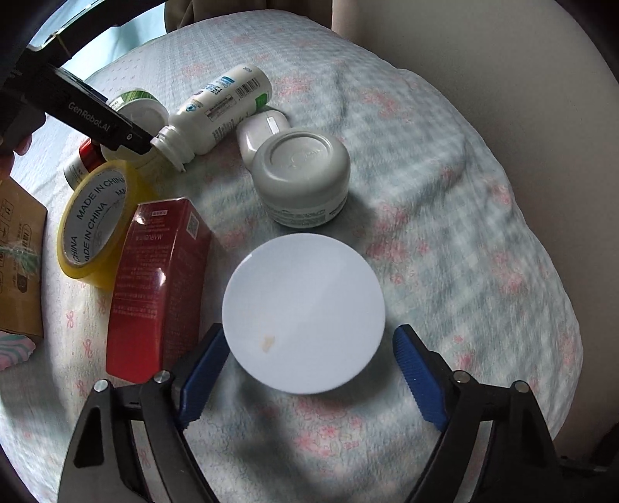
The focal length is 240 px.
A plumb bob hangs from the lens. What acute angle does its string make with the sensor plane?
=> Around 69°.
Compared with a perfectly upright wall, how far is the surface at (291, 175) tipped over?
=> Around 84°.
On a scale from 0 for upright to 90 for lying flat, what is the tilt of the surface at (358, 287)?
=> Around 85°.
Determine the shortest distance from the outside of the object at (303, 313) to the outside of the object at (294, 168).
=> Around 2.0 cm.
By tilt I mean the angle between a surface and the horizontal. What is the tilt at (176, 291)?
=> Around 83°.
